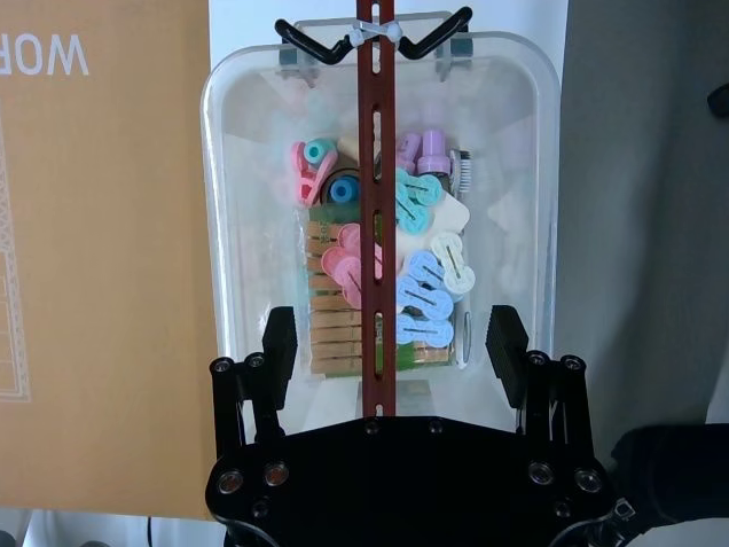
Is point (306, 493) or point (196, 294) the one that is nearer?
point (306, 493)

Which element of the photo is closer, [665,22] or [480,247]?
[480,247]

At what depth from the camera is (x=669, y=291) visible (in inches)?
38.16

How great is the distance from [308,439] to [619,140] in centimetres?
99.9

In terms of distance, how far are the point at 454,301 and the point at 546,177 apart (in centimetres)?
15.3

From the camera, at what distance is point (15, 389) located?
494 mm

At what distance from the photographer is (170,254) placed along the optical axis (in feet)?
1.515

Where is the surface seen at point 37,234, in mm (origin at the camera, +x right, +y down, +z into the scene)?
(-343, -41, 464)

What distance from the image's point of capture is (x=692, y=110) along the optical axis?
877mm

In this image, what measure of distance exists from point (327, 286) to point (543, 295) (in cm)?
18.5

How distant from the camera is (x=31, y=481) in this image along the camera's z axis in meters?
0.510

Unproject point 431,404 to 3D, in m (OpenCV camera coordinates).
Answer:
(0.054, 0.106, 0.364)

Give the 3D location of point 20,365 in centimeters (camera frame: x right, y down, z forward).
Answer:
(-38.1, 10.2, 49.0)

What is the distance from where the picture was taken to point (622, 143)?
2.971ft

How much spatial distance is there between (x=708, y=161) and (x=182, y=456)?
1.067 metres

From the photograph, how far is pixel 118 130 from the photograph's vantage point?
442mm

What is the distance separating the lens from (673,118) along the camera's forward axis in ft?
2.907

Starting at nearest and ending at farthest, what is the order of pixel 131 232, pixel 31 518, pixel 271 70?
pixel 271 70 < pixel 131 232 < pixel 31 518

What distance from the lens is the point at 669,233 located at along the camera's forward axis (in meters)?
0.937

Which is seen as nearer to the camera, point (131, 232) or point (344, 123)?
point (344, 123)

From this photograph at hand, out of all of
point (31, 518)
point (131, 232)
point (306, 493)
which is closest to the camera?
point (306, 493)

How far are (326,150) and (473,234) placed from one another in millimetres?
149

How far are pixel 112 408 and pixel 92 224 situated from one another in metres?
0.204
